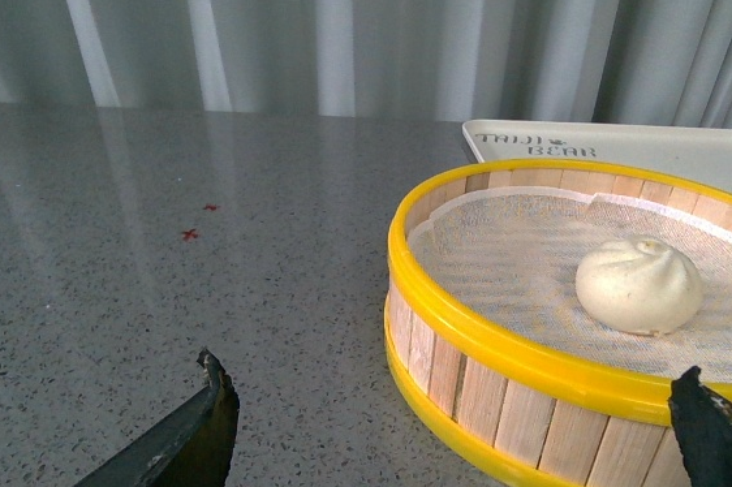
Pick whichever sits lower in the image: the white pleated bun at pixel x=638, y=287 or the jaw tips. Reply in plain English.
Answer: In the image, the jaw tips appear lower than the white pleated bun at pixel x=638, y=287.
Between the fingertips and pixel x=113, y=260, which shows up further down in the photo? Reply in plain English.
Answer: In the photo, the fingertips appear further down.
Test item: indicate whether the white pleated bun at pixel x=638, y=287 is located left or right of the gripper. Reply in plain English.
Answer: The side of the gripper that the white pleated bun at pixel x=638, y=287 is on is the right.
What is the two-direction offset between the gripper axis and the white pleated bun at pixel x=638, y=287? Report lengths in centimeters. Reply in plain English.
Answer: Aligning the claw with the white pleated bun at pixel x=638, y=287 in the gripper's own frame takes 10.1 centimeters right and 5.1 centimeters down.
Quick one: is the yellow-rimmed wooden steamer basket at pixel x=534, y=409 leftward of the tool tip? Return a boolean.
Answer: false
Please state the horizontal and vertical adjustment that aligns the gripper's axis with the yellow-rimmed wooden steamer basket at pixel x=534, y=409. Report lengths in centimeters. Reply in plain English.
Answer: To center the yellow-rimmed wooden steamer basket at pixel x=534, y=409 on the tool axis, the gripper moves 3.8 centimeters right and 6.1 centimeters down.
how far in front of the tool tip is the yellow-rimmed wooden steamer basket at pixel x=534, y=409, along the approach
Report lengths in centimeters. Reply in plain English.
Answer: Along where the gripper points, the separation between its tips and the yellow-rimmed wooden steamer basket at pixel x=534, y=409 is 6.1 centimeters.
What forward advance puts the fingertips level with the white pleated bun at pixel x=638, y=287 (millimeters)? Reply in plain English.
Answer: The forward distance from the fingertips along the approach axis to the white pleated bun at pixel x=638, y=287 is 131 millimeters.
